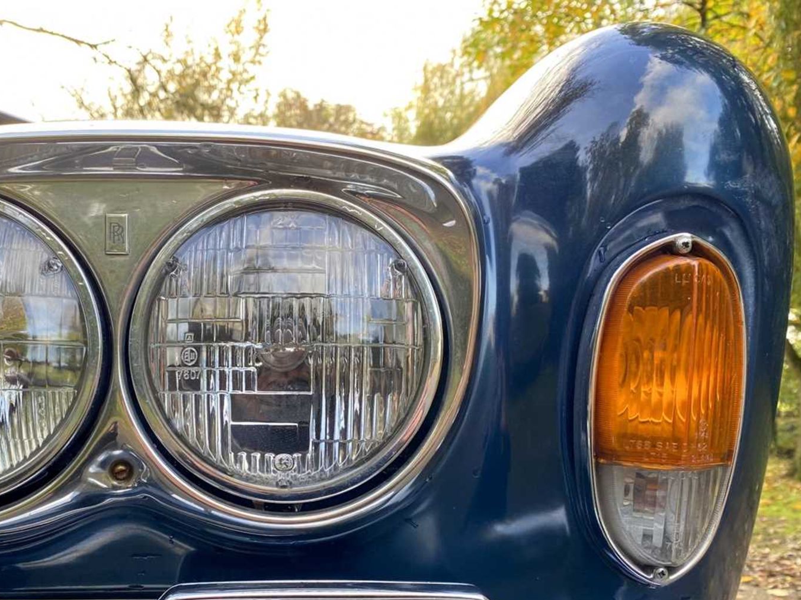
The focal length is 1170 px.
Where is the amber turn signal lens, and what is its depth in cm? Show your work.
Location: (670, 366)
Edges: (656, 468), (686, 255)
Size in the image = sqrt((686 - 656)**2 + (468 - 255)**2) = 215 px
Real size ~ 9.7 cm
Depth = focal length * real size / size in the image = 1170 * 9.7 / 215 = 52.8 cm
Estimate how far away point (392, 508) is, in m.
0.549
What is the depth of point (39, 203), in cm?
54.7
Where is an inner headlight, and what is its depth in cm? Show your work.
Location: (285, 347)
Edges: (140, 399), (433, 294)
Size in the image = sqrt((433 - 140)**2 + (399 - 294)**2) = 311 px
Real size ~ 14.5 cm
Depth = focal length * real size / size in the image = 1170 * 14.5 / 311 = 54.5 cm
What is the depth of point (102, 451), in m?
0.555
